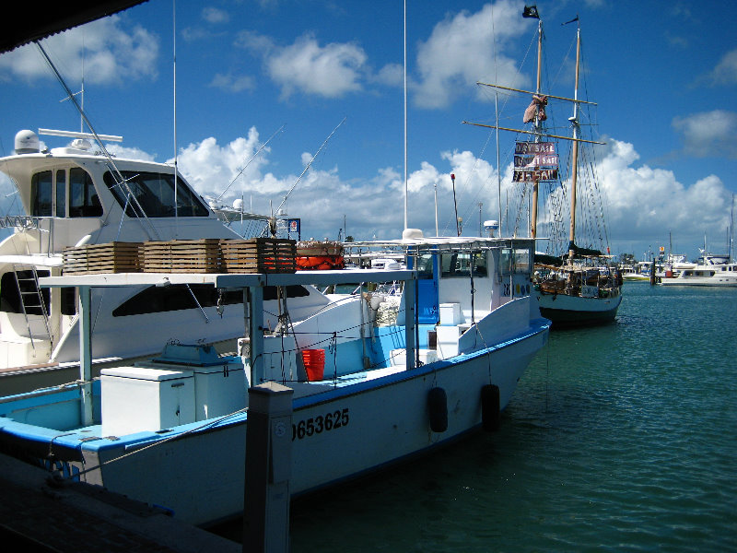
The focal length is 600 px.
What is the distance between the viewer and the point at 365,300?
13781 mm

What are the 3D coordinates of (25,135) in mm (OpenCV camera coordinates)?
(-7435, -3064, 12961)

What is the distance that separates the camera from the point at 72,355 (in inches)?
440

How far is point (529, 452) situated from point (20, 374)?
9155mm

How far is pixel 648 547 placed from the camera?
7.88m

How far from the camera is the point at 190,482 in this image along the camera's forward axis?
22.7ft

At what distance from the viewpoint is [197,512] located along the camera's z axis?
703 cm

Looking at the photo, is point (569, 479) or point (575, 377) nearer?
point (569, 479)

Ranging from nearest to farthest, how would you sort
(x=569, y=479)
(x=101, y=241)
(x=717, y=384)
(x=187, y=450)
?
1. (x=187, y=450)
2. (x=569, y=479)
3. (x=101, y=241)
4. (x=717, y=384)

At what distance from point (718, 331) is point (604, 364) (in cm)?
1397

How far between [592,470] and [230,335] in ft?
25.9

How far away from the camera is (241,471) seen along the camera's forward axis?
7387mm

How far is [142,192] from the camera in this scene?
13266 mm

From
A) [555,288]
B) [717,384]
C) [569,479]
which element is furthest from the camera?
[555,288]

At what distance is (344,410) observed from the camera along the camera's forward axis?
340 inches

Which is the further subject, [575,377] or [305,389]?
[575,377]

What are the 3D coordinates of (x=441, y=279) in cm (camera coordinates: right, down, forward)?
(170, 7, 1387)

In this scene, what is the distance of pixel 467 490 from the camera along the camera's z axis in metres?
9.58

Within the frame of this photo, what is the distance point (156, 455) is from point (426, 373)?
4.87m

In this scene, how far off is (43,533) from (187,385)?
3.46 metres

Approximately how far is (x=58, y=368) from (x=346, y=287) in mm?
30837

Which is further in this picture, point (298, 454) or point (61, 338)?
point (61, 338)

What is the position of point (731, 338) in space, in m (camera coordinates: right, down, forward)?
(17.32, 2.96, 28.52)
